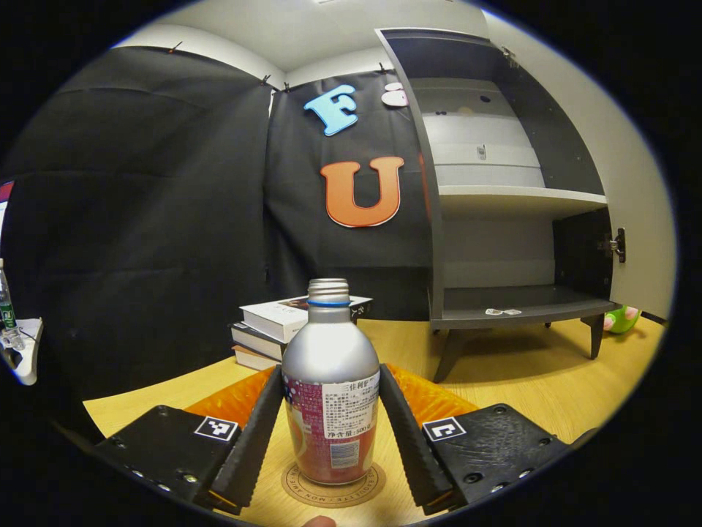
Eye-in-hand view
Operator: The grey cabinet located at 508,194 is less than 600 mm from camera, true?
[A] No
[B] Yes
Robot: [B] Yes
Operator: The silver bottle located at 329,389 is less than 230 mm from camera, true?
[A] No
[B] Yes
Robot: [B] Yes
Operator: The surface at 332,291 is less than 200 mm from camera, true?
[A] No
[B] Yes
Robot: [B] Yes
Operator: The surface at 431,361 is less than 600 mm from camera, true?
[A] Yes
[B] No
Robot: [A] Yes
